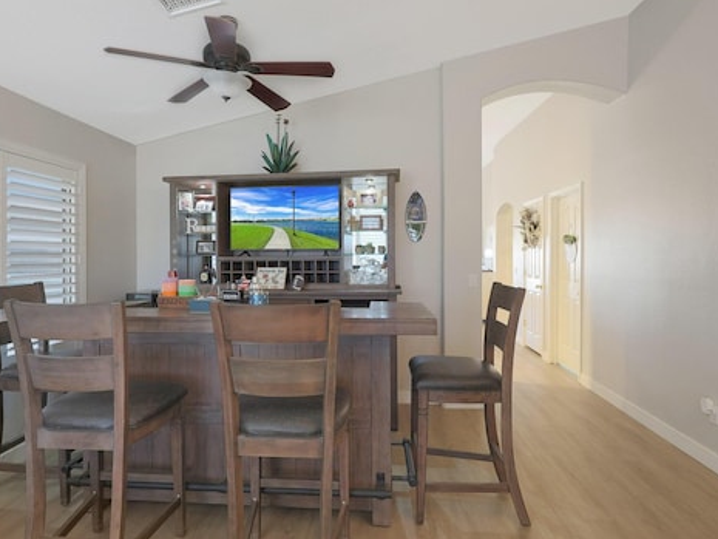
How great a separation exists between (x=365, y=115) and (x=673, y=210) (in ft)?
8.53

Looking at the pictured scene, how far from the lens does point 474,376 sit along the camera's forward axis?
7.13ft

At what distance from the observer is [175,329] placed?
1816 millimetres

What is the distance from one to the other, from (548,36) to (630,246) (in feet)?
6.34

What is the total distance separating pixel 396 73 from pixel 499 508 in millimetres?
3520

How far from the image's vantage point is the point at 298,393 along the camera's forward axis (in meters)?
1.48

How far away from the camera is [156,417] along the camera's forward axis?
174cm

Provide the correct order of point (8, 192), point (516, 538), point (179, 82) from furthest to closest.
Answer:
point (179, 82) > point (8, 192) > point (516, 538)

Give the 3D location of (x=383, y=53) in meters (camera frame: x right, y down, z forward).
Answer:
(0.19, -1.81, 3.51)

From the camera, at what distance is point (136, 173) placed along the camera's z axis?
4.21 metres

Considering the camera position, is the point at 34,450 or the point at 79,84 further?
the point at 79,84

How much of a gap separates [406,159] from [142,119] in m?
2.43

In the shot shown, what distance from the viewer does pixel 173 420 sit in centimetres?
190

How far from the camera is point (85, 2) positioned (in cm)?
210

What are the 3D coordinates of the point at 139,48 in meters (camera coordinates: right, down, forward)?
(-1.42, -1.43, 2.62)

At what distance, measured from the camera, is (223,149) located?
4193mm

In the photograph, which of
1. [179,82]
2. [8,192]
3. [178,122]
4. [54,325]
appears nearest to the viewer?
[54,325]

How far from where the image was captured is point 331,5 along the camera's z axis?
2.66m

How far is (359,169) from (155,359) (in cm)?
266

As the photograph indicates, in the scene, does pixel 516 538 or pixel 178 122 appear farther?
pixel 178 122

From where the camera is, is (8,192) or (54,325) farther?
(8,192)

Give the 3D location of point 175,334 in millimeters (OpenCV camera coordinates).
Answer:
(-922, 321, 2076)

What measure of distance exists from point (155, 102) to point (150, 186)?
1095 mm
